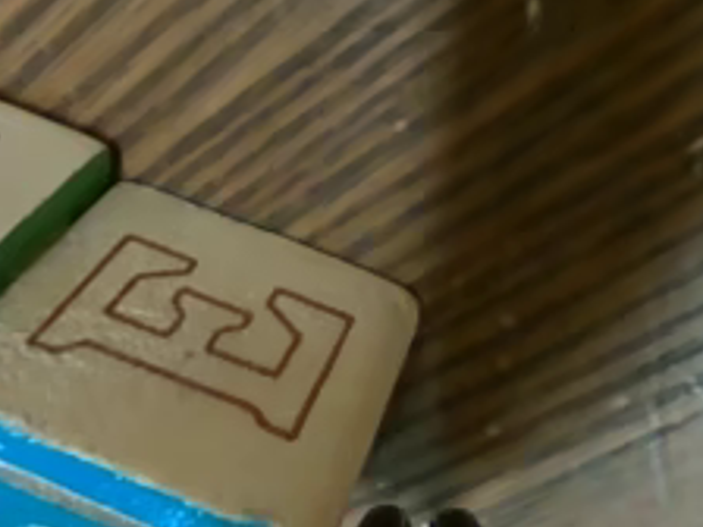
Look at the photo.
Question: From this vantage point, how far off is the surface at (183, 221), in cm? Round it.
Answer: about 9 cm

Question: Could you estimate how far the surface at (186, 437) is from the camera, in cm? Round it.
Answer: about 7 cm

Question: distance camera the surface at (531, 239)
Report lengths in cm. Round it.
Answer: about 8 cm

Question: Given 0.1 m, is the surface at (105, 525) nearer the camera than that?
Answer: yes

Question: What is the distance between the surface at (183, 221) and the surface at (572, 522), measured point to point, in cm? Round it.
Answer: about 5 cm

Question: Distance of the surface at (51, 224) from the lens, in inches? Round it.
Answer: about 3 in

